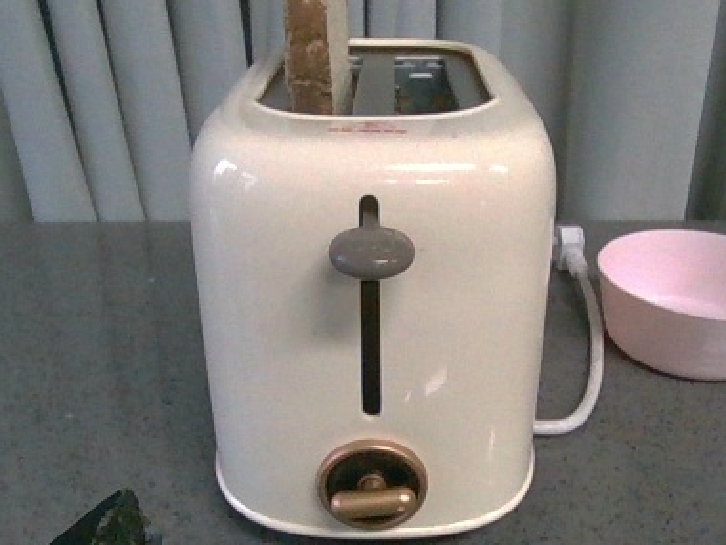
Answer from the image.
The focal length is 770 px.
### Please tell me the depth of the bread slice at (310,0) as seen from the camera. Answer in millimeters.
293 mm

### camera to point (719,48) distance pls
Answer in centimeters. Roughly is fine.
58 cm

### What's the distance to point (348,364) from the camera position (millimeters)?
247 mm

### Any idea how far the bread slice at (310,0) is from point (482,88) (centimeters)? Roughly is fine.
8 cm

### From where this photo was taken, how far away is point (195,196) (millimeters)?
248 mm

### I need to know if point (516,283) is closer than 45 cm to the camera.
Yep

